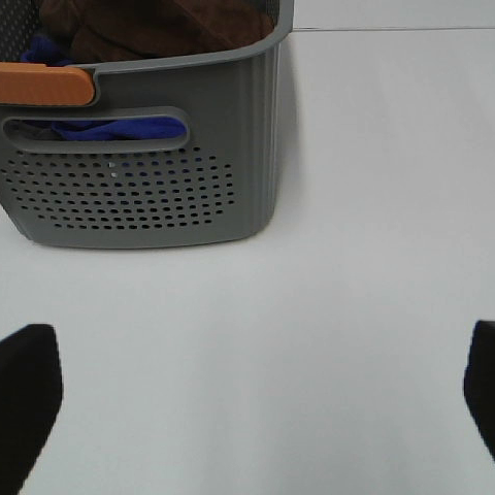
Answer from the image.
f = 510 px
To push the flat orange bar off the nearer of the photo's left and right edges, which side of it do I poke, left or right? Right
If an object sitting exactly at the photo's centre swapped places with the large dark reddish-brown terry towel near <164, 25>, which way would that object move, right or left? Left
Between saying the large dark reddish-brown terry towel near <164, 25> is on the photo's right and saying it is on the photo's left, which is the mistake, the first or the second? The first
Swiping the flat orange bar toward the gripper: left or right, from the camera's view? Right
